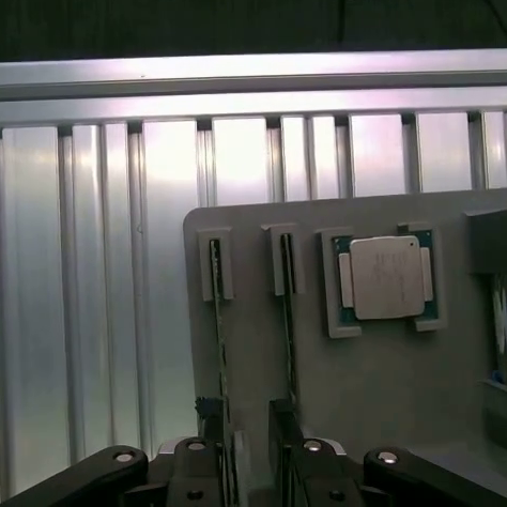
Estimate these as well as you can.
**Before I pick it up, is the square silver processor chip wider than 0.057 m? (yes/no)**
No.

